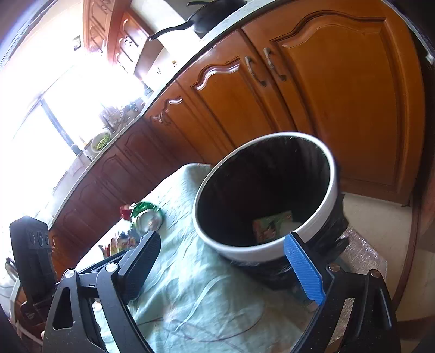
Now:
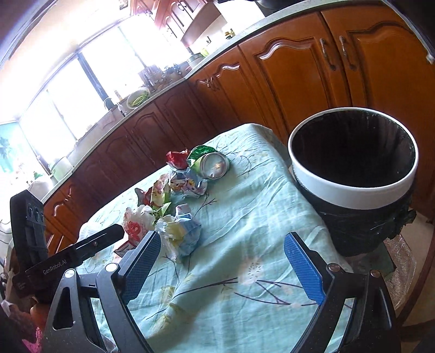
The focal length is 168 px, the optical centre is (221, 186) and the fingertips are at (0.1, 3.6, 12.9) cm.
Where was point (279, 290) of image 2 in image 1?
[185, 328]
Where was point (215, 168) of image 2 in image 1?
[149, 225]
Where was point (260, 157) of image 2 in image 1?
[183, 209]
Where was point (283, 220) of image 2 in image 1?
[189, 273]
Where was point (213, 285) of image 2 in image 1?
[149, 322]
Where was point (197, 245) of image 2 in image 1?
[140, 292]
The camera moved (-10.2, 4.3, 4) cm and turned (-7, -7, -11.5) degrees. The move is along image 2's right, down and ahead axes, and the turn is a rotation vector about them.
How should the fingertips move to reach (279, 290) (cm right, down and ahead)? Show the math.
Match in image 1: (185, 328)
Lens distortion: too large to triangulate
Depth ≈ 11.9 cm
Right of the camera ≈ 5.1 cm
Down from the camera ≈ 9.0 cm
From the fingertips = (right, down, depth) - fingertips = (5.1, 9.0, 11.9) - (0.1, 3.6, 12.9) = (5.0, 5.4, -1.0) cm
Between the fingers? no
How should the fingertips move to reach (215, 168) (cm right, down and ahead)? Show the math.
Match in image 1: (149, 225)
Lens distortion: too large to triangulate
Depth ≈ 29.2 cm
Right of the camera = (x - centre x) × depth / focal length = (215 - 221) × 29.2 / 168 = -1.0 cm
Down from the camera = (y - centre y) × depth / focal length = (168 - 186) × 29.2 / 168 = -3.1 cm
From the fingertips = (right, down, depth) - fingertips = (-1.0, -3.1, 29.2) - (0.1, 3.6, 12.9) = (-1.1, -6.7, 16.3) cm
Between the fingers? no
